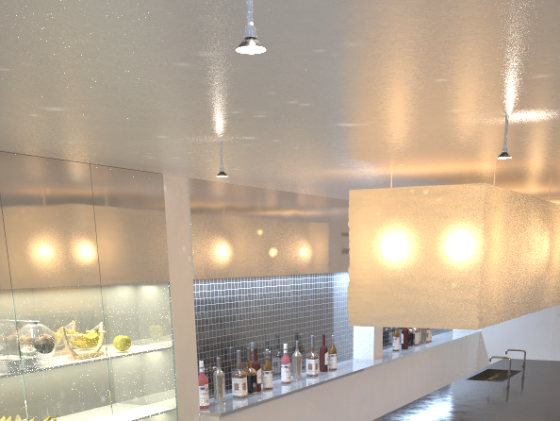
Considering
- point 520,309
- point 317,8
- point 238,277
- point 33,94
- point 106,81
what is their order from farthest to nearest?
point 238,277 → point 520,309 → point 33,94 → point 106,81 → point 317,8

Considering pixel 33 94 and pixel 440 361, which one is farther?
pixel 440 361

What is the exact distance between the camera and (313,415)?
3.52 metres

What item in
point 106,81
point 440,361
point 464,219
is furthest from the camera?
point 440,361

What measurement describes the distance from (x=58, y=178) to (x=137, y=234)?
1.15ft

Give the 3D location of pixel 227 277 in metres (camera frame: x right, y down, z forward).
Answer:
(-0.22, 0.26, 3.33)

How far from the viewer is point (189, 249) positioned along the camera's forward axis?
290 cm

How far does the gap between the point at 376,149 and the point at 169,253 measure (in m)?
0.90

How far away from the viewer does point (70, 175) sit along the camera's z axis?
240 centimetres

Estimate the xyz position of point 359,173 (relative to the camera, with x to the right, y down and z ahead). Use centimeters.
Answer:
(26, -11, 281)

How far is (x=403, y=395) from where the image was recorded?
4.57 m

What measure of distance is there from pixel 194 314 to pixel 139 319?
33 centimetres

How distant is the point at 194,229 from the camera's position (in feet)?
9.60

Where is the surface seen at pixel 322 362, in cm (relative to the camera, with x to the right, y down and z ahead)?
(21, 71, 391)

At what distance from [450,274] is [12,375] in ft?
4.34

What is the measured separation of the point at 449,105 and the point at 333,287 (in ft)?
8.78

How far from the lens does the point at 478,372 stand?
13.7ft

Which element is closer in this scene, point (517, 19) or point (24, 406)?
point (517, 19)

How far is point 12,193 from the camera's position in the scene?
221 centimetres

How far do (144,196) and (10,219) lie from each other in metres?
0.57

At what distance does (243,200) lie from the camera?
10.6 feet

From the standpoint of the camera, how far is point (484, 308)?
2492mm
